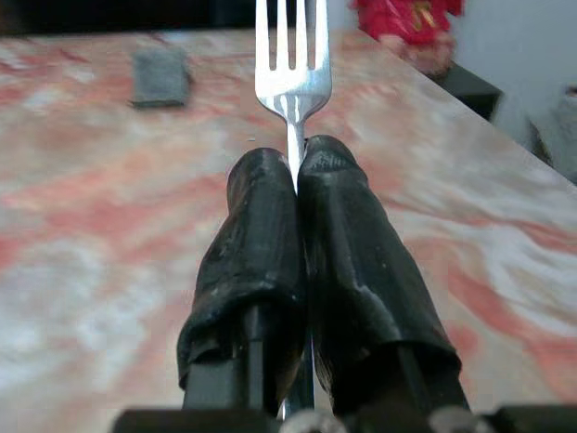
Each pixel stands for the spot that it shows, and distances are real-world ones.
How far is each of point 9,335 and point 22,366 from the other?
0.92 inches

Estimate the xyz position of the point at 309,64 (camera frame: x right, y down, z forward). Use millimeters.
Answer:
(6, -46, 113)

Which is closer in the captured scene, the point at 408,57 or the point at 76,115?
the point at 76,115

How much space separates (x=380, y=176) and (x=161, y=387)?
23.8 cm

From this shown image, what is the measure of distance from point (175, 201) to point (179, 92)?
0.603 ft

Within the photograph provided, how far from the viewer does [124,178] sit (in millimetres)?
312

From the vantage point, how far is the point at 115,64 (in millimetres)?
530

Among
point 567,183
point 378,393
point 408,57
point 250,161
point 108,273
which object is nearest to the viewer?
point 378,393

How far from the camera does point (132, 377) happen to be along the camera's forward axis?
0.18 metres

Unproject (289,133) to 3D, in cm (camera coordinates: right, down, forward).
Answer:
(0.0, -2.5, 11.2)

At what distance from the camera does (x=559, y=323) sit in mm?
218

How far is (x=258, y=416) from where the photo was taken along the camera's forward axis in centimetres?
5.3

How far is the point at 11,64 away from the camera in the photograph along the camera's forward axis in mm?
524

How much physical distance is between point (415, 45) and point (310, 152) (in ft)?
3.32

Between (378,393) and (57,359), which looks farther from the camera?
(57,359)

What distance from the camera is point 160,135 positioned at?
37.2 centimetres

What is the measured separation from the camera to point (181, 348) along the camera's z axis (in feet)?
0.24

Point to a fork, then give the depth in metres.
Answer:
(293, 87), 0.111 metres
